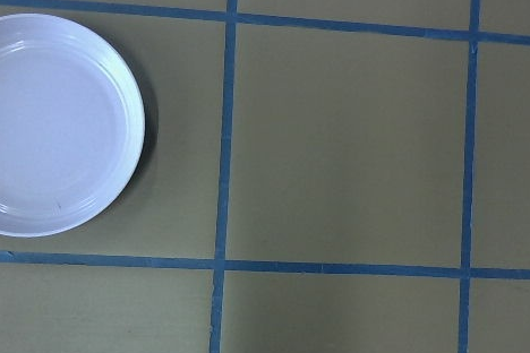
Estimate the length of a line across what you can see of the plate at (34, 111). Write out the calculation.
Physical size ≈ 19.7 cm
Opposite edges: (35, 14), (35, 235)
Apparent size = 235 - 14 = 221 px
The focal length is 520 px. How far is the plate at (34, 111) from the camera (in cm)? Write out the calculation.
Distance from the camera = focal length × physical size / apparent size = 520 × 19.7 / 221 = 46.4 cm
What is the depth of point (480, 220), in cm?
51.6
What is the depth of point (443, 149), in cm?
51.6
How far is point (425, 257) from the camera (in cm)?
50.9
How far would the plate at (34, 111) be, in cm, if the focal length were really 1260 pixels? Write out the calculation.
Distance from the camera = focal length × physical size / apparent size = 1260 × 19.7 / 221 = 112.3 cm
